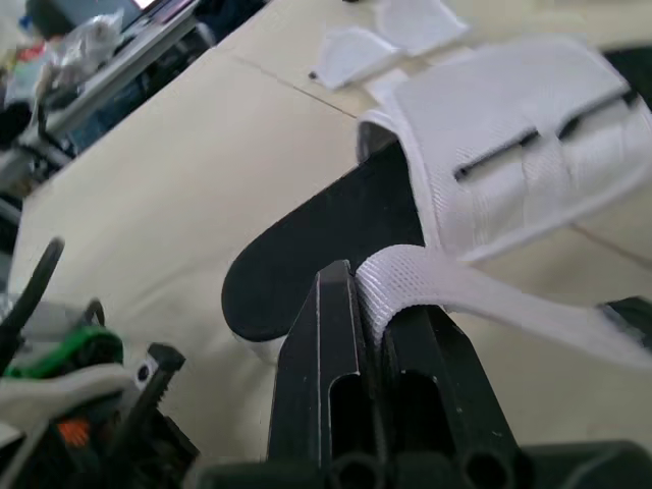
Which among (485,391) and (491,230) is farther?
(491,230)

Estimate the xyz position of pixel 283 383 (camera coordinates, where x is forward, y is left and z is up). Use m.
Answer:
(0.064, 0.007, -0.022)

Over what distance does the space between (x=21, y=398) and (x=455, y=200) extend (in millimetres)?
172

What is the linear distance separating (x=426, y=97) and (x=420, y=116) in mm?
18

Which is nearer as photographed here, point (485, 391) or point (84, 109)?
point (485, 391)

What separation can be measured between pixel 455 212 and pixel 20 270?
48.3cm

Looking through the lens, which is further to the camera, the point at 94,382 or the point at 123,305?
the point at 123,305

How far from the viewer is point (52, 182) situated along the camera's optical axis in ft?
1.91

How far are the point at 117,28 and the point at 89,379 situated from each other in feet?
4.25

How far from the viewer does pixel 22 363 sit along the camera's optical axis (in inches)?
6.54

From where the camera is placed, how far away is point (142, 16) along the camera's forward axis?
1.24 metres

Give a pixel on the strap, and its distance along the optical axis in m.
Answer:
[406, 280], 0.076 m

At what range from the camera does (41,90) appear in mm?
1081

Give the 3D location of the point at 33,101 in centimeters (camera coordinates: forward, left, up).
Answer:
(106.9, 80.2, 39.4)

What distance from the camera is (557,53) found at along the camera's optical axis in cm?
18.3

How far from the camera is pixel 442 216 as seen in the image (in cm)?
15.7

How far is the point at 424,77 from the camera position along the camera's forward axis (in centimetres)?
20.6

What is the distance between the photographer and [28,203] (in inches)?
22.92
